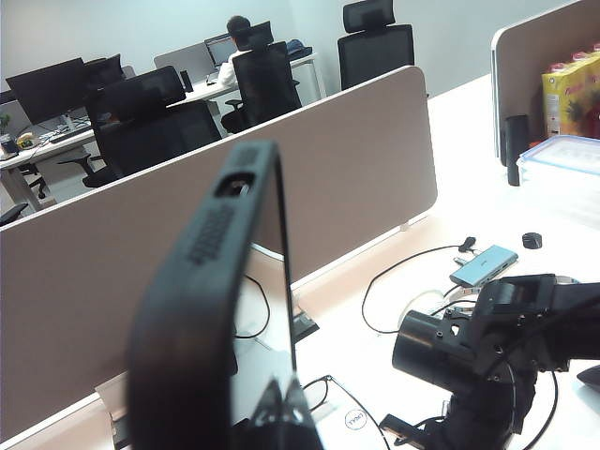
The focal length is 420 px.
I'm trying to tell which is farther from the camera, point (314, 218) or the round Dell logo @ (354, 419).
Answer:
Point (314, 218) is further away.
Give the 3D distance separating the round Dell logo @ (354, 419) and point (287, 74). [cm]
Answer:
That's roughly 329.6cm.
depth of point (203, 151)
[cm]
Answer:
70.5cm from the camera.
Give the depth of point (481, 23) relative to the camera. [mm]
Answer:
I'd estimate 2766mm.
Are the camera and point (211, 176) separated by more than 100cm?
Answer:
No
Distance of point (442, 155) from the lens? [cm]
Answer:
130.1cm, roughly.
